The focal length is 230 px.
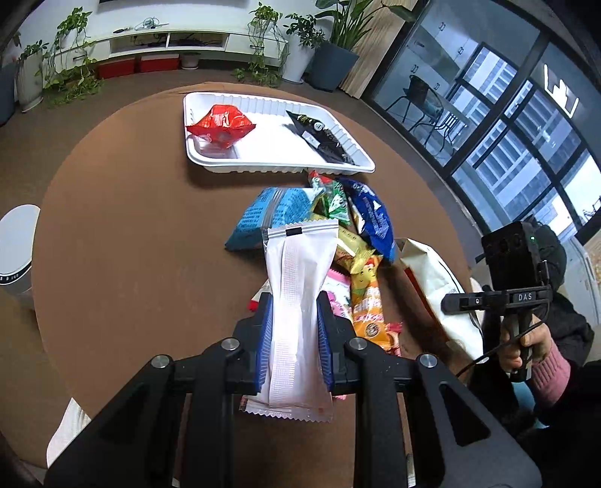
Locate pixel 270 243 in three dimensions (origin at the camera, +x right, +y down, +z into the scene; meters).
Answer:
(-0.013, 0.001, 0.135)

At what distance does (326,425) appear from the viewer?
0.514ft

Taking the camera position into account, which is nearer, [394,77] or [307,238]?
[307,238]

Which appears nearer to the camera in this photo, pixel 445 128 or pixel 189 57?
pixel 189 57

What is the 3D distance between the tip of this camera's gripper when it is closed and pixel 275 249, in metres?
0.032

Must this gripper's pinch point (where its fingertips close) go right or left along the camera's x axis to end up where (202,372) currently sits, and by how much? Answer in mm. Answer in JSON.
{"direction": "left", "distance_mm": 27}

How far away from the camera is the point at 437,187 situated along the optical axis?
2347 millimetres

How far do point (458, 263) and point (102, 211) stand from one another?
579mm

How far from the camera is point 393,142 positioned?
251.0cm

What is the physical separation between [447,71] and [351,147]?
3846mm

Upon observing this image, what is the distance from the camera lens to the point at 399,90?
2.831 m

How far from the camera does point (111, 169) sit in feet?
0.716

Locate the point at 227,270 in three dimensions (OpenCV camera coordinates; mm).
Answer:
(-61, 26, 212)

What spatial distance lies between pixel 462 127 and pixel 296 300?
3.839 m

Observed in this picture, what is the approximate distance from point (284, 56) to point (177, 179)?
278.5 cm

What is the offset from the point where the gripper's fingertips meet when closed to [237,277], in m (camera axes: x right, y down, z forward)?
(-0.052, -0.002, 0.081)

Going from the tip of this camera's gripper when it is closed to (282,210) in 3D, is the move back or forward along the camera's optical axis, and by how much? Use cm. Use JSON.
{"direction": "forward", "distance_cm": 6.9}

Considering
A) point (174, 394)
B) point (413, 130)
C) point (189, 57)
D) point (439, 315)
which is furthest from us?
point (413, 130)

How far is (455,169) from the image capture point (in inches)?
98.73

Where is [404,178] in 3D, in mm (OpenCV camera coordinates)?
(262, -150, 488)

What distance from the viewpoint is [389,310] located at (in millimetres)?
254

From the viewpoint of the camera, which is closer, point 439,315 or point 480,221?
point 439,315

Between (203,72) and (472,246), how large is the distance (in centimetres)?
323.8

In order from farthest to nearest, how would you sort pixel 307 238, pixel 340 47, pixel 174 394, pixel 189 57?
pixel 340 47
pixel 189 57
pixel 307 238
pixel 174 394

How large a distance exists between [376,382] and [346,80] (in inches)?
148.46

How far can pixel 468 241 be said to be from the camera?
6.503 feet

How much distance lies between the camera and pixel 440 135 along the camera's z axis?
270.7 centimetres
